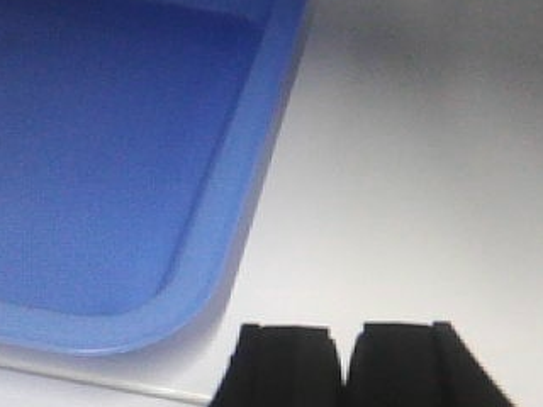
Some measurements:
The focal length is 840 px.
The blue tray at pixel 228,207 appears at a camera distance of 30 centimeters.
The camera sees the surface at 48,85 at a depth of 37 centimeters.
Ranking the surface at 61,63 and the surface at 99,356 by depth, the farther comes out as the surface at 61,63.
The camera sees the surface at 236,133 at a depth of 32 centimeters.
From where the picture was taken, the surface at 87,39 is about 40 centimeters away.
